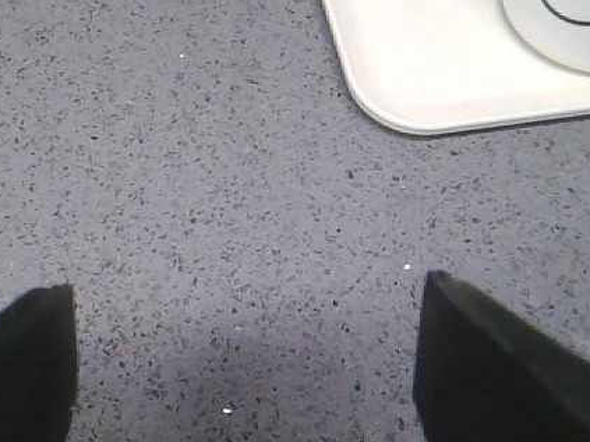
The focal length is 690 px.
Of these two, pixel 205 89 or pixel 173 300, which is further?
pixel 205 89

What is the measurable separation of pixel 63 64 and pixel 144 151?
0.06 m

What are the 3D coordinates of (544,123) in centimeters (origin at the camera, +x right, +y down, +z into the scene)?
(11.6, -4.6, 33.0)

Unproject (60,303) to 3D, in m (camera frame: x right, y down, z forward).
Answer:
(-0.038, 0.013, 0.110)

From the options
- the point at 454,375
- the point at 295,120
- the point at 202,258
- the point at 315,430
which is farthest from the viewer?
the point at 295,120

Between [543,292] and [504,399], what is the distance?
0.21m

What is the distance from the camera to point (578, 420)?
7.8cm

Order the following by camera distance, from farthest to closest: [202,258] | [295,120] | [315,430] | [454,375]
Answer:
[295,120] → [202,258] → [315,430] → [454,375]

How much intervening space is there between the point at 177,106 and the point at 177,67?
0.02 meters

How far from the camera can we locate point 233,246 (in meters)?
0.28

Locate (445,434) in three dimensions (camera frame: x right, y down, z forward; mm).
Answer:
(23, 32, 110)

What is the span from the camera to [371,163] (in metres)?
0.31

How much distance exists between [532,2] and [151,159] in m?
0.20

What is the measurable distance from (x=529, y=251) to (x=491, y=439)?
0.712 feet

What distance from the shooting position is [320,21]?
13.32 inches

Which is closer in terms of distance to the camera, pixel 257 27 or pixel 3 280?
pixel 3 280

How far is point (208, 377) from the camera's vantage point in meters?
0.26

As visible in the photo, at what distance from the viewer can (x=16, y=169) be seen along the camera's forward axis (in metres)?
0.28

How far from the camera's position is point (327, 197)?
298 millimetres

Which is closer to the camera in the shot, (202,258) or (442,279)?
(442,279)

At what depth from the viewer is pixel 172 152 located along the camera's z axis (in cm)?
29.7

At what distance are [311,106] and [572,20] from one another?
12.5 cm

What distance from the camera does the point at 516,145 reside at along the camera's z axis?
0.32 meters
